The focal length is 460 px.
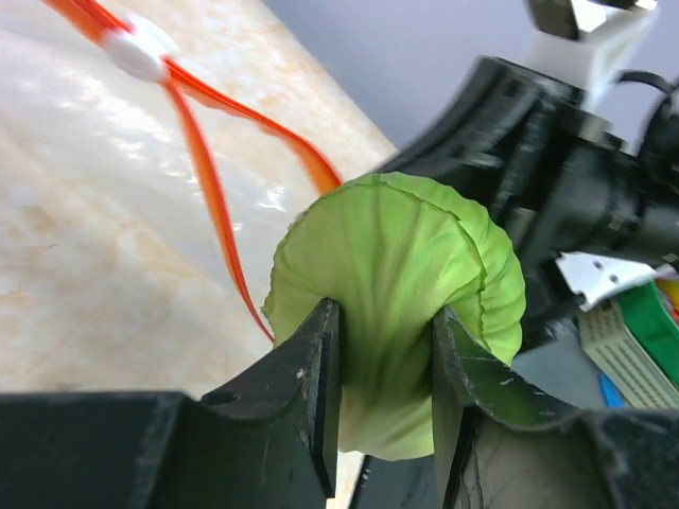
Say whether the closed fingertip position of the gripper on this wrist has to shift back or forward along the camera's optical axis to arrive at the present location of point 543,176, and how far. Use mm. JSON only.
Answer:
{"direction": "forward", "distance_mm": 42}

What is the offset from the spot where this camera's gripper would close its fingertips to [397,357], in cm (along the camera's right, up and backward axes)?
(0.2, -1.1, 1.5)

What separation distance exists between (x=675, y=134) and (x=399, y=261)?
160 mm

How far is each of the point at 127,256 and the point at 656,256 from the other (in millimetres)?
320

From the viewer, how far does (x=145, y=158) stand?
36.1 centimetres

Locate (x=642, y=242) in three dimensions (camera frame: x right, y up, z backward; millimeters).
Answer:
(155, 6, -219)

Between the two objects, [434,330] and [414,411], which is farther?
[414,411]

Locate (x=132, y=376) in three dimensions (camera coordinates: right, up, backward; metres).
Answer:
(-0.121, -0.072, -0.281)

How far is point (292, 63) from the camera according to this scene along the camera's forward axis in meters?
0.570

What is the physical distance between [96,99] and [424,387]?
0.339 m

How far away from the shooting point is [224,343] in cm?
33.1

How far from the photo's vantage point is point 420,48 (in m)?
0.612

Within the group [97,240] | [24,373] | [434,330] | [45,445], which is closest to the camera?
[45,445]

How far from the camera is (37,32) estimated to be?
35.2 cm

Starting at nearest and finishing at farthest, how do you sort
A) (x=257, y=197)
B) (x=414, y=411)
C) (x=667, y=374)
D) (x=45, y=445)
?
(x=45, y=445), (x=414, y=411), (x=257, y=197), (x=667, y=374)

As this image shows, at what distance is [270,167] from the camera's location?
45.2 centimetres

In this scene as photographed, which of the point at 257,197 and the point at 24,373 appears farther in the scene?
the point at 257,197

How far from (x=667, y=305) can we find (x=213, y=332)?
2.332 ft

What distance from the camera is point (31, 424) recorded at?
0.115 ft

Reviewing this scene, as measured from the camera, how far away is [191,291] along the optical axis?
0.333 metres

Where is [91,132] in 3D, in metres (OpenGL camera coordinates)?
(-0.175, 0.087, -0.342)

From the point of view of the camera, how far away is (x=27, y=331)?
259mm

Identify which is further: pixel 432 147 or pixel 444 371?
pixel 432 147

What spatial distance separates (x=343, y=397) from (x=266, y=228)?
0.937 ft

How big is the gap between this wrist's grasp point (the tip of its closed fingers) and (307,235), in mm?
35

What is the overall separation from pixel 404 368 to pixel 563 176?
108mm

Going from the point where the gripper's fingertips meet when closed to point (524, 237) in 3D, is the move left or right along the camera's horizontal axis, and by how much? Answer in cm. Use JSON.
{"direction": "right", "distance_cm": 6.7}
